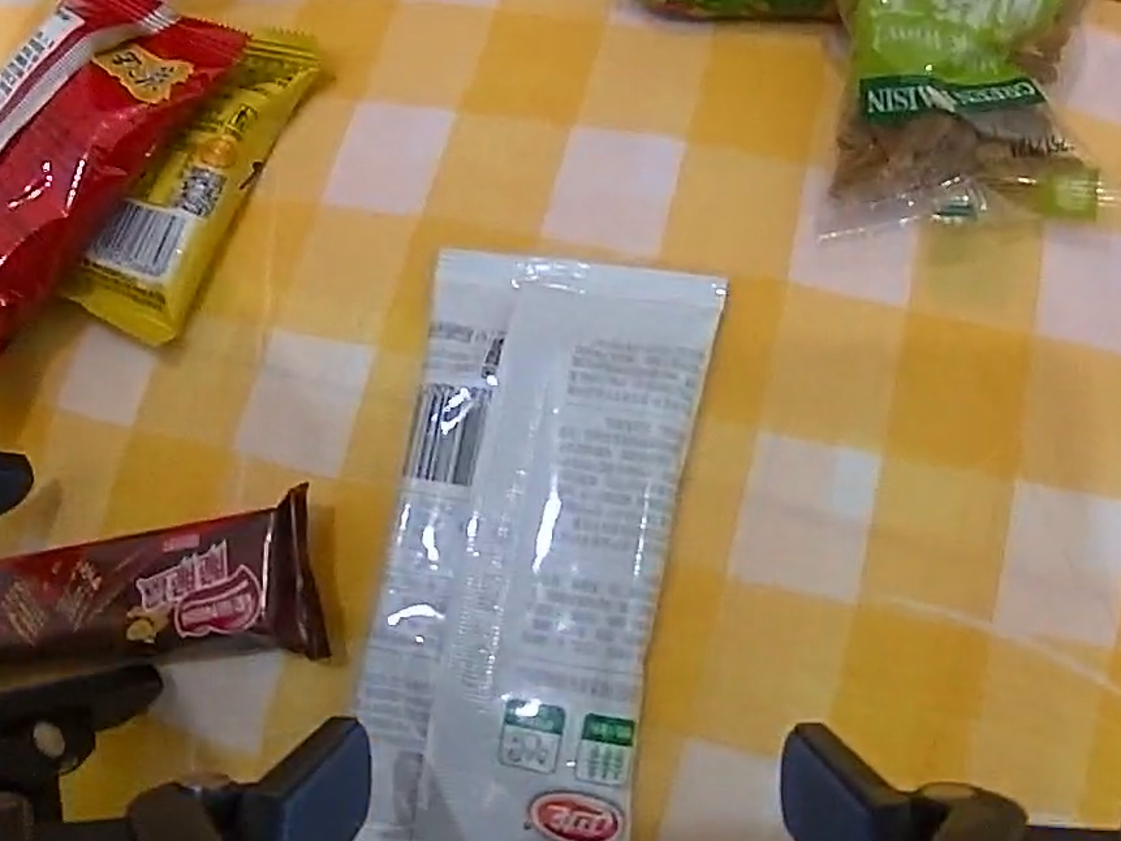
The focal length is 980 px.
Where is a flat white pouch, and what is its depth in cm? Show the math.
Pixel: (529, 569)
Endpoints: (385, 562), (657, 607)
Span in the image = √((657 - 385)² + (607 - 562)²) = 276 px
True span ≈ 5.5 cm
Distance from the camera = focal length × true span / span in the image = 980 × 5.5 / 276 = 19.5 cm
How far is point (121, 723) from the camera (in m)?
0.204
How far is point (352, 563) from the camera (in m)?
0.204
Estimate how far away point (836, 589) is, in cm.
18.8
